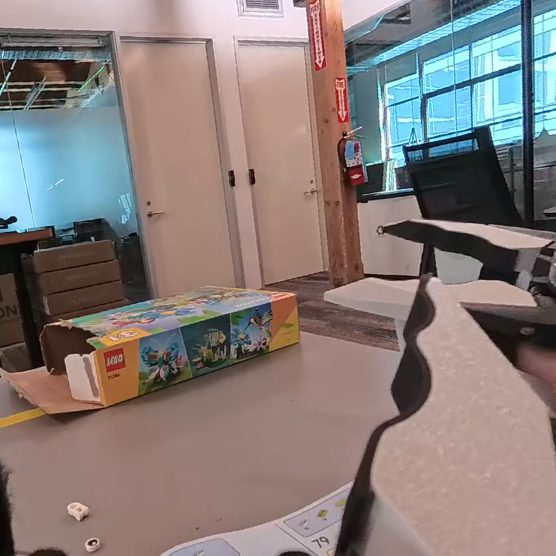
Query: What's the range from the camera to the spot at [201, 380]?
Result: about 1.6 ft
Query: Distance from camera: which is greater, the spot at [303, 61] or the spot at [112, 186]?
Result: the spot at [303, 61]
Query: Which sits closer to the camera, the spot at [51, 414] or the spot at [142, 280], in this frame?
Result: the spot at [51, 414]
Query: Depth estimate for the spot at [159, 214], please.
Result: about 14.0 ft
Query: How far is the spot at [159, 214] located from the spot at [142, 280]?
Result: about 2.1 ft
